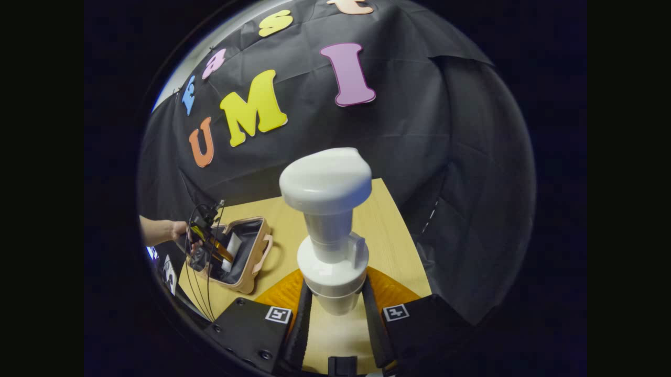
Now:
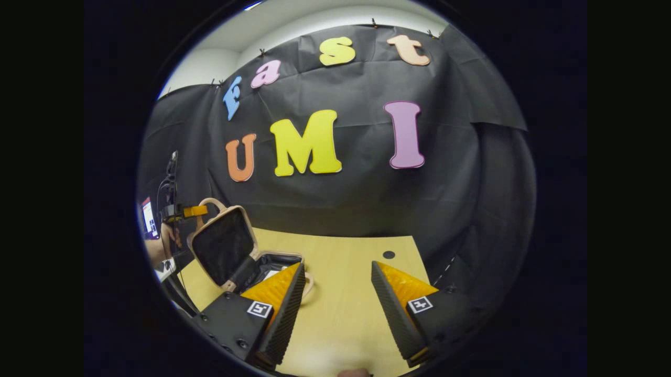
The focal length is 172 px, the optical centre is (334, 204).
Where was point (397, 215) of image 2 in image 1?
hidden
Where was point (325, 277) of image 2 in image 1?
[289, 237]
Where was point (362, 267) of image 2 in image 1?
hidden
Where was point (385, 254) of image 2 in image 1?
hidden
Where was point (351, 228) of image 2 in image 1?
hidden
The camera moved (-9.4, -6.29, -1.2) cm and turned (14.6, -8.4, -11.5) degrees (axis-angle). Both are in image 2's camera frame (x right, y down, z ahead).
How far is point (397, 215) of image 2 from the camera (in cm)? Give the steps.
Same point in image 1: hidden, so can't triangulate
Depth by eye ≈ 79.8 cm
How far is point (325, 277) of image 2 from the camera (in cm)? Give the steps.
Same point in image 1: (289, 237)
Lens distortion: too large to triangulate
Depth by eye ≈ 59.8 cm
